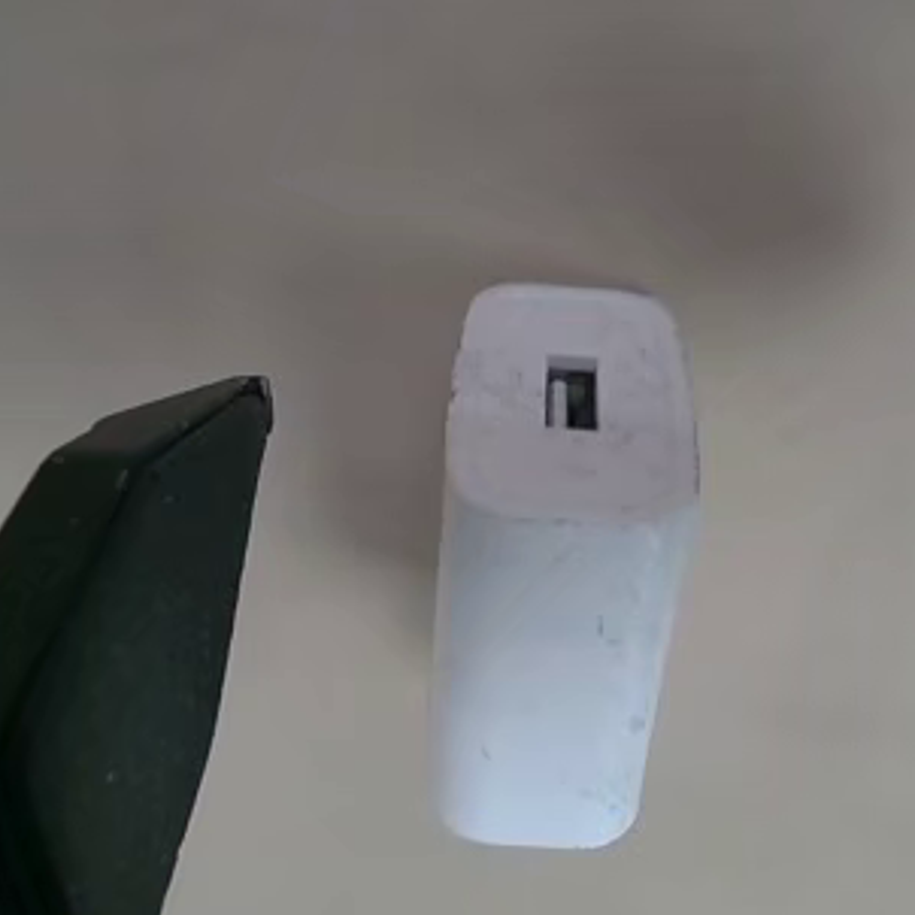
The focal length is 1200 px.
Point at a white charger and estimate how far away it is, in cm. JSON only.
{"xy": [555, 595], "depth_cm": 9.4}
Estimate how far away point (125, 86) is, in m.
0.104
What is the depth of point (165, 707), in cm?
7.6
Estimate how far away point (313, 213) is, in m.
0.111
